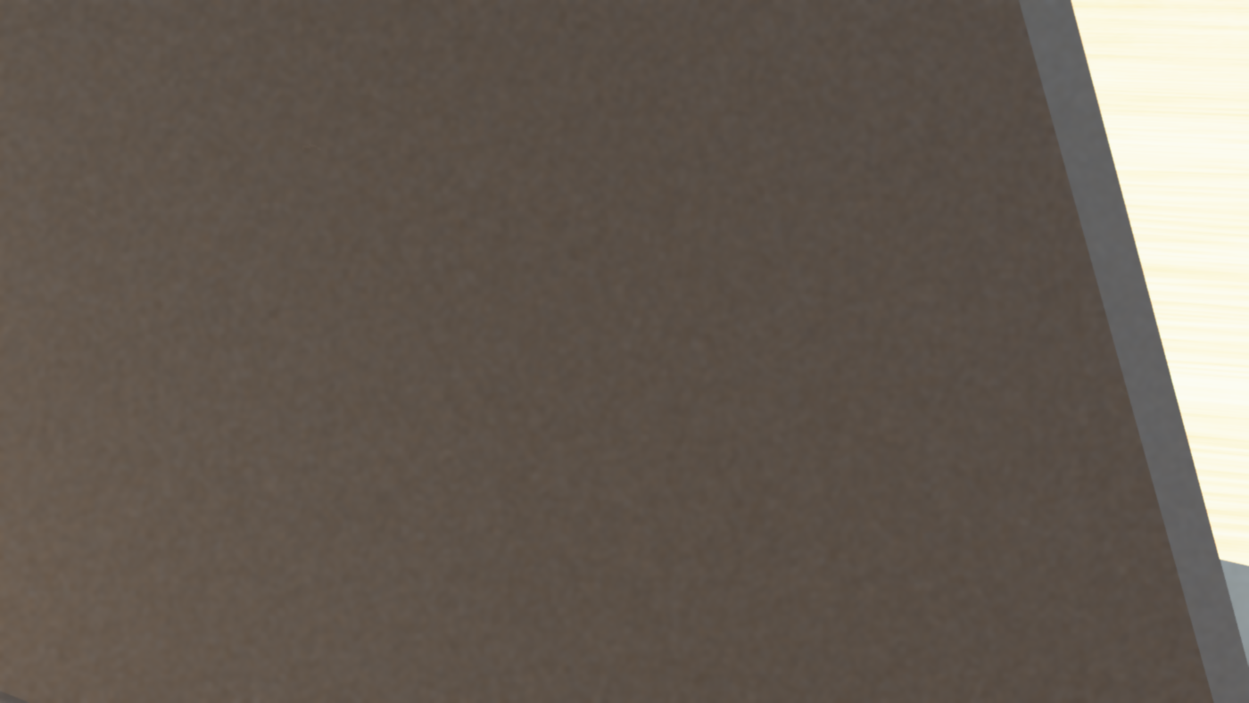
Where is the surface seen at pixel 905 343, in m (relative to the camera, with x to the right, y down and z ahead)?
(0.032, -0.001, 0.311)

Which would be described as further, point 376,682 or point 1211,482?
point 1211,482

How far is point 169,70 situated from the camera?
0.376m

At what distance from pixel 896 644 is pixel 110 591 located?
0.204 m

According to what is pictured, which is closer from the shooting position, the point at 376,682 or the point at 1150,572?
the point at 1150,572

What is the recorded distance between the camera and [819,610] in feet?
1.175

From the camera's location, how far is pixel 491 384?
1.229ft

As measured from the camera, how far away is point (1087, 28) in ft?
5.422

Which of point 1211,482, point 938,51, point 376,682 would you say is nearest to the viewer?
point 938,51

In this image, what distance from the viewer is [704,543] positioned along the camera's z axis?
36.6 centimetres

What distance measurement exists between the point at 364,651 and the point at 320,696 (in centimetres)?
2.7

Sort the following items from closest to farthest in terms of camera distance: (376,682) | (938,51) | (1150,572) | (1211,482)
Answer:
(938,51), (1150,572), (376,682), (1211,482)

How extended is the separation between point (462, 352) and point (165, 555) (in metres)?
0.127

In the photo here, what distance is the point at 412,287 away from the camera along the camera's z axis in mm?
372

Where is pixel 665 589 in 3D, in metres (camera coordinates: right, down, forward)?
(0.006, 0.033, 0.380)

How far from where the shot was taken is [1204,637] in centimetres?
31.3

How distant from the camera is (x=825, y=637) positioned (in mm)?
361

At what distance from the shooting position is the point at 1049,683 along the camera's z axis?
336 millimetres

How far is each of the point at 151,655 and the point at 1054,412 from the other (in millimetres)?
258

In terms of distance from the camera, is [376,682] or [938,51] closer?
[938,51]

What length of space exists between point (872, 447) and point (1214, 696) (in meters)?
0.050

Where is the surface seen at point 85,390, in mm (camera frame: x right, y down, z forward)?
(-92, 7, 459)

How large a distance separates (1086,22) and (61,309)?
1.305 meters
